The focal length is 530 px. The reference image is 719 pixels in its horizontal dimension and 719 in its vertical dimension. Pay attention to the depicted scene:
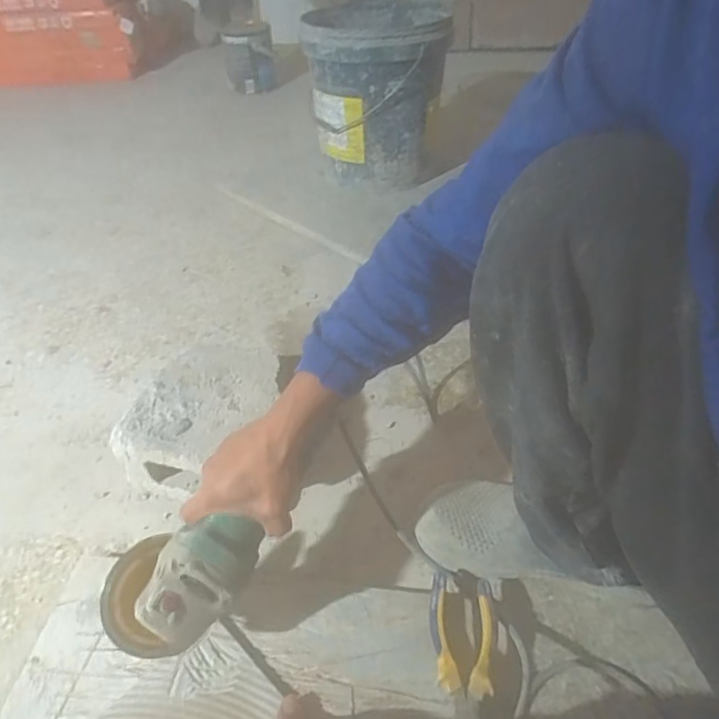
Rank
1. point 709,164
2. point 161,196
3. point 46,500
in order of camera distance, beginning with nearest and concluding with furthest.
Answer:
point 709,164, point 46,500, point 161,196

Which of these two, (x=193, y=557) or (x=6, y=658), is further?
(x=6, y=658)

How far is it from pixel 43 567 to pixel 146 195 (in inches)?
36.65

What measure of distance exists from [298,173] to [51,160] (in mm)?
684

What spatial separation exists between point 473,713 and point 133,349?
713 millimetres

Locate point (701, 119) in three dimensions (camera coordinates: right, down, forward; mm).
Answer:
(144, -101, 226)

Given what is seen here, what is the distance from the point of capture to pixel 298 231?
1.147 metres

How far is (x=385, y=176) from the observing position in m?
1.188

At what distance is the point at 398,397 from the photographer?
783 millimetres

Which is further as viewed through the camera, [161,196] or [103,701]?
[161,196]

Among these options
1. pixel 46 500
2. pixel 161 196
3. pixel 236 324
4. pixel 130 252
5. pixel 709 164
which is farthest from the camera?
pixel 161 196

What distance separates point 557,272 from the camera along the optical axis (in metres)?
0.276

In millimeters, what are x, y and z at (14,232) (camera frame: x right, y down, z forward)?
(-770, -283, 1175)

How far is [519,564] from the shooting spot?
547 millimetres

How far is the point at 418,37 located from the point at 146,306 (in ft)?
2.383

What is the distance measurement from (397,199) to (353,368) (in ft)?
2.879

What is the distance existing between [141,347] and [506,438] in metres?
0.658

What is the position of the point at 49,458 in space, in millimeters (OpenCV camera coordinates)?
(-418, 133, 711)

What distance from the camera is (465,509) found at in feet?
1.933

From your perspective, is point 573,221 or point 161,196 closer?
point 573,221

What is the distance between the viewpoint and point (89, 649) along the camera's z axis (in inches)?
20.07

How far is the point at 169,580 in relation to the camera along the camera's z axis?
0.437 meters

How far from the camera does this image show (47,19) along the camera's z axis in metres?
1.831
